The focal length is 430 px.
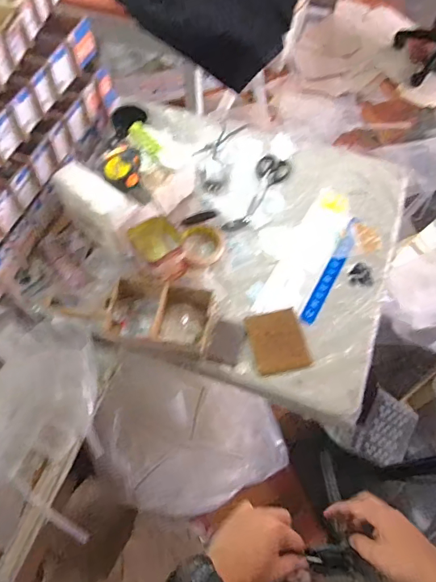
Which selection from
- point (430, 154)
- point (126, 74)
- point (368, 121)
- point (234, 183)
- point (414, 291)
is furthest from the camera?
point (368, 121)

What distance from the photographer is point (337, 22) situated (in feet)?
7.489

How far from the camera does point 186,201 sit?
0.930 m

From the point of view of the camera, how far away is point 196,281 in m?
0.827

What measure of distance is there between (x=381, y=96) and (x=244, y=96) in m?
0.704

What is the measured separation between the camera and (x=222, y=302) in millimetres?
818

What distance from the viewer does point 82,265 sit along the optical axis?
2.703 ft

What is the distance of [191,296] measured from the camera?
2.499ft

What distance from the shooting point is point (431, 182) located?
1.967 meters

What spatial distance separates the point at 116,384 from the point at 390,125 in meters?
1.804

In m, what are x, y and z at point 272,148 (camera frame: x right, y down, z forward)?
(0.125, -0.329, 0.984)

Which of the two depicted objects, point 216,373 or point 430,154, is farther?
point 430,154

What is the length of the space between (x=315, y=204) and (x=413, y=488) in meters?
0.991

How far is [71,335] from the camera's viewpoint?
0.781 meters

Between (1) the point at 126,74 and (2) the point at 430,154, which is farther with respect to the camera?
(2) the point at 430,154

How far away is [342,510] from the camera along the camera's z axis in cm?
53.8

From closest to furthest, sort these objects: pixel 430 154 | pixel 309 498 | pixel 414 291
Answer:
pixel 414 291 < pixel 309 498 < pixel 430 154

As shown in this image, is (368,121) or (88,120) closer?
(88,120)

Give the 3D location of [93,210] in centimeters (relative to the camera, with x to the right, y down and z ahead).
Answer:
(-21.7, -14.2, 74.7)

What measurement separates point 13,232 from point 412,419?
4.183ft

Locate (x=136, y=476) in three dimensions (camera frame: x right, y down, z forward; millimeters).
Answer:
(-198, 451, 1038)

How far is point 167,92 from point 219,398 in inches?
50.51

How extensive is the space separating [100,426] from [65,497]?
237mm
